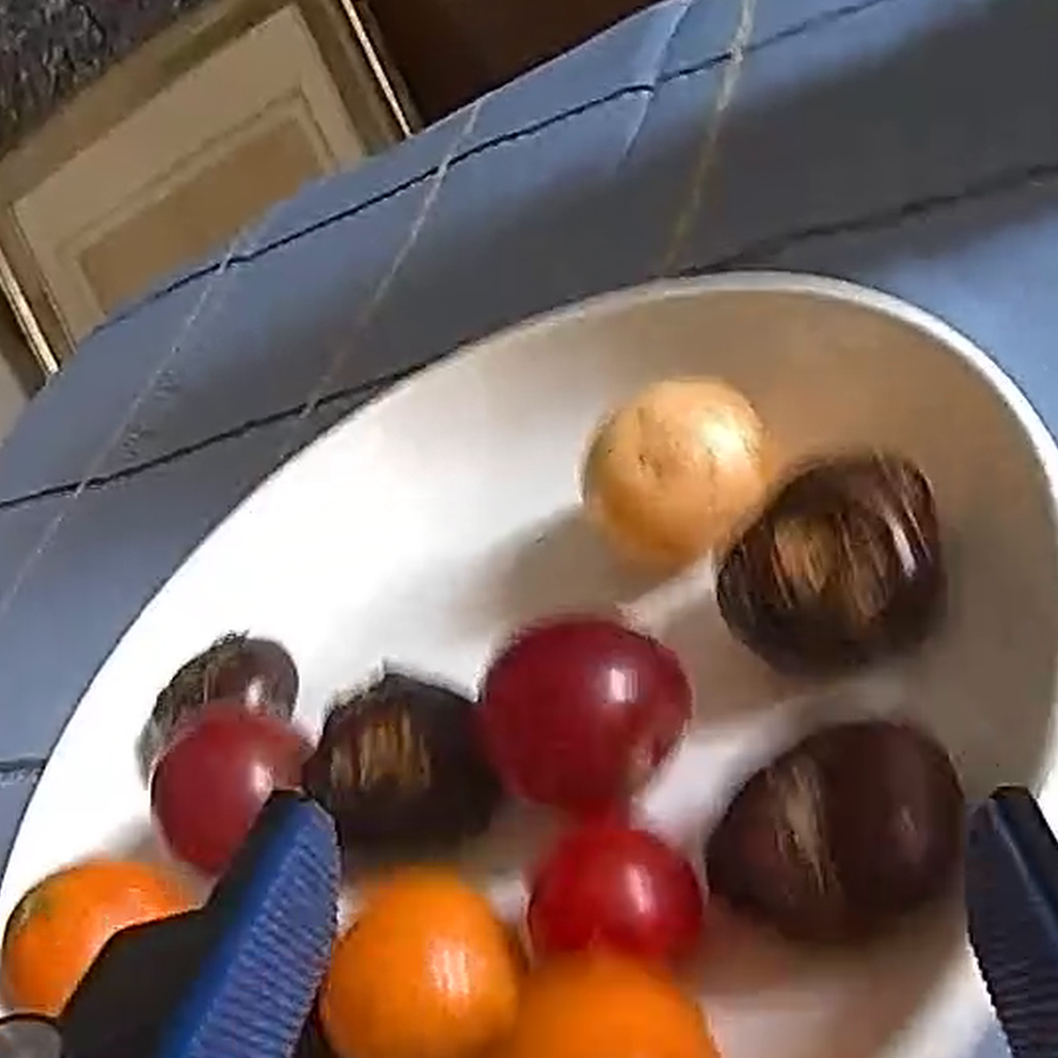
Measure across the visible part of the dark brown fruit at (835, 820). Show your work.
Physical size ~ 3.5 cm
Opposite edges: (835, 724), (835, 948)
Size in the image = 948 - 724 = 224 px
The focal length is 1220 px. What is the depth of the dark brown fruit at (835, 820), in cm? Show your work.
Depth = focal length * physical size / size in the image = 1220 * 3.5 / 224 = 19.1 cm
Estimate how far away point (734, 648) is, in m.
0.248
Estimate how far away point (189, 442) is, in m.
0.498
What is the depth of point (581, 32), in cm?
113.3
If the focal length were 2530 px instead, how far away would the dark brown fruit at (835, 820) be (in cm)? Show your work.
Depth = focal length * physical size / size in the image = 2530 * 3.5 / 224 = 39.5 cm
